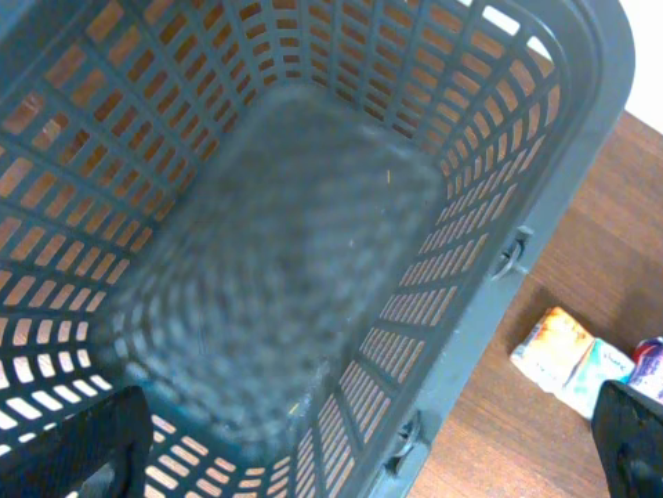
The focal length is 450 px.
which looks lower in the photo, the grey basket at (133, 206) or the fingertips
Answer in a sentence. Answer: The fingertips are lower in the photo.
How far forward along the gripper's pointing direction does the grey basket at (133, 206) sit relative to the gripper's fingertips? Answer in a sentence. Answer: Looking down the gripper's axis, the fingertips are behind the grey basket at (133, 206) by 0.304 meters.
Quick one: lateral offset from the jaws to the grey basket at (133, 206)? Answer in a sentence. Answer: Measured left/right from the fingertips, the grey basket at (133, 206) sits 0.218 meters to the left.
